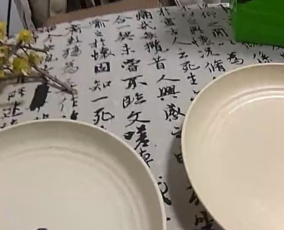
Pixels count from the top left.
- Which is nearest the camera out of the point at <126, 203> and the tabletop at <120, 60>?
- The point at <126, 203>.
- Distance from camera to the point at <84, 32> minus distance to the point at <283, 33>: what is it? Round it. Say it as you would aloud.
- Seven centimetres.
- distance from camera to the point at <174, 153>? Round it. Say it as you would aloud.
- Twenty-six centimetres.
